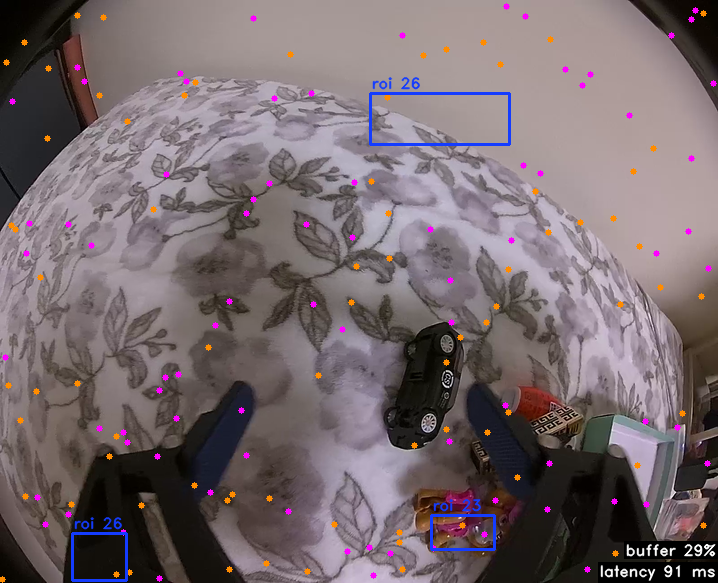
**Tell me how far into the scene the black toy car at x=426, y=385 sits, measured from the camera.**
Roughly 13.6 centimeters.

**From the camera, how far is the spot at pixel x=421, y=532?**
Depth: 12.5 centimeters.

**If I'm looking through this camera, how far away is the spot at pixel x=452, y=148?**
26.8 centimeters.

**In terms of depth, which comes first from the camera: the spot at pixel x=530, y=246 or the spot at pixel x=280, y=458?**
The spot at pixel x=280, y=458, by the look of it.

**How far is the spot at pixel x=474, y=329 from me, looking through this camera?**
That's 18.2 centimeters.

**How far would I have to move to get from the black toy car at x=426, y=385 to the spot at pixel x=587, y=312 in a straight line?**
Roughly 21.1 centimeters in a straight line.

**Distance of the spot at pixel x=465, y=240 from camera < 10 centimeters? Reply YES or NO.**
NO

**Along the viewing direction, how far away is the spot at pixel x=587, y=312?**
Roughly 20.7 centimeters.

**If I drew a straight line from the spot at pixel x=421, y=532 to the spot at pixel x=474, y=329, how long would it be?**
Somewhere around 14.2 centimeters.

